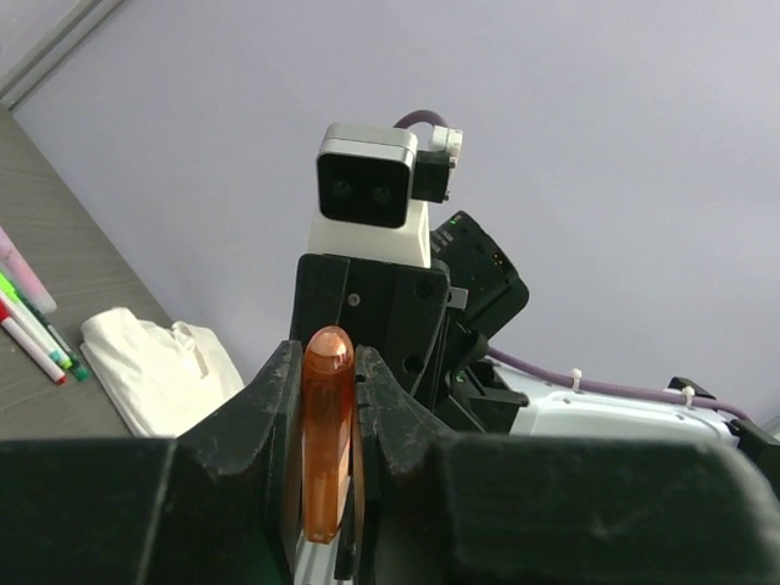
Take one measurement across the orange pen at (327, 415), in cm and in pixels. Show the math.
Actual size ≈ 5.7 cm
Edges: (327, 327), (327, 542)
Size in the image = 542 - 327 = 215 px
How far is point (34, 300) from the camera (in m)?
0.48
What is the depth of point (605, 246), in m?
0.68
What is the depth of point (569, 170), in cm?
68.0
